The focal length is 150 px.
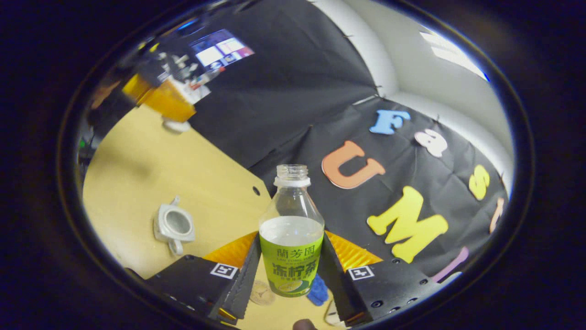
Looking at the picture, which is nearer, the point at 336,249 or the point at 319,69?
the point at 336,249

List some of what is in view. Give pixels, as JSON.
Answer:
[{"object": "uncapped green-labelled water bottle", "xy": [291, 229]}, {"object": "open white teapot", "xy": [174, 224]}, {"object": "white teapot lid", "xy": [176, 124]}, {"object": "round coaster", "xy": [262, 293]}]

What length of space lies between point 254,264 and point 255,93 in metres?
1.24

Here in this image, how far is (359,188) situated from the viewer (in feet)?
2.14

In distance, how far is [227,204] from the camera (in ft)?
1.45

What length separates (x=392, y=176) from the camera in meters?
0.63

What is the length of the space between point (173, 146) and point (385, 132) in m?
1.15

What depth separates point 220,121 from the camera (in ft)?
3.29

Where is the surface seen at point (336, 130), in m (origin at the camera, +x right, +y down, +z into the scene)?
(0.286, -0.289, 0.932)

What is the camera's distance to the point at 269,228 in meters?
0.11

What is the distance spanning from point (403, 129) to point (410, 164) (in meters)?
0.35

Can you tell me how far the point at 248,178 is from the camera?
818mm

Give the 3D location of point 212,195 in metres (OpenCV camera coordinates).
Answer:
(-0.266, 0.097, 0.414)

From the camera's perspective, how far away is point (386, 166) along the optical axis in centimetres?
67.6

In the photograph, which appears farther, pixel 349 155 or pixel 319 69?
pixel 319 69

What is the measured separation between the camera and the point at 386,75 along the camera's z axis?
1.42 m

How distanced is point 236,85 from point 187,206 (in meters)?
1.08

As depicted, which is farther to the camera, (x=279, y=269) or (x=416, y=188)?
(x=416, y=188)
